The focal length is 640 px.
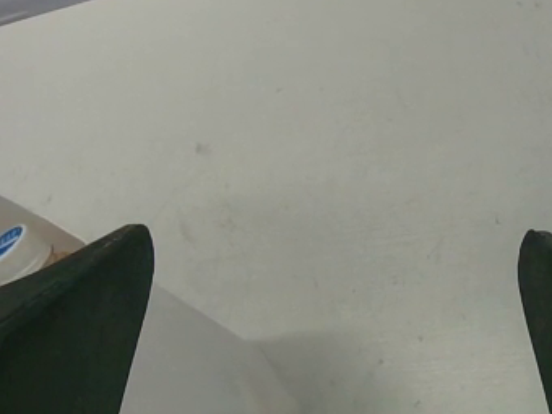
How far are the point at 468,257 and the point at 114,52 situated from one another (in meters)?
0.50

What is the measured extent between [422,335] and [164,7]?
0.51m

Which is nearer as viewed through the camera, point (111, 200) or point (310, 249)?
point (310, 249)

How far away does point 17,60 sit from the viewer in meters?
0.86

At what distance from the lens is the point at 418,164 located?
568 millimetres

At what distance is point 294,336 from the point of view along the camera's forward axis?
1.831 feet

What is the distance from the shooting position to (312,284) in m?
0.57

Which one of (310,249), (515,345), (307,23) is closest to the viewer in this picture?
(515,345)

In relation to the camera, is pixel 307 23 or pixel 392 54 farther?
pixel 307 23

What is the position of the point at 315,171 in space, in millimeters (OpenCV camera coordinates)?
(39, -34, 610)

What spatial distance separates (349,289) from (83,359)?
45.0cm

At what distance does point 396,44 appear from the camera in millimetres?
626

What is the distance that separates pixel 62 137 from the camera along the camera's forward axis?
30.25 inches

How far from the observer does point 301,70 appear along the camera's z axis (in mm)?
663

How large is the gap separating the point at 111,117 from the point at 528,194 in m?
0.47

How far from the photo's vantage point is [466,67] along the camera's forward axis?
584 mm

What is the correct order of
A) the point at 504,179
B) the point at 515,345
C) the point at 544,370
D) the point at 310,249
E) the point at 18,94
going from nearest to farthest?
the point at 544,370 < the point at 515,345 < the point at 504,179 < the point at 310,249 < the point at 18,94

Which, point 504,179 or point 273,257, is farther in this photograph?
point 273,257

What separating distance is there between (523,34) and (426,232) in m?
0.21

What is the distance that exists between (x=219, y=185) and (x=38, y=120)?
0.28 m

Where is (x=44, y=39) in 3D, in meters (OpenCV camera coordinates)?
(-0.300, -0.219, 0.853)

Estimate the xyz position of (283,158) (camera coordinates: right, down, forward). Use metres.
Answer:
(0.008, -0.048, 0.630)

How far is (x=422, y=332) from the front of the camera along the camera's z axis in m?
0.51
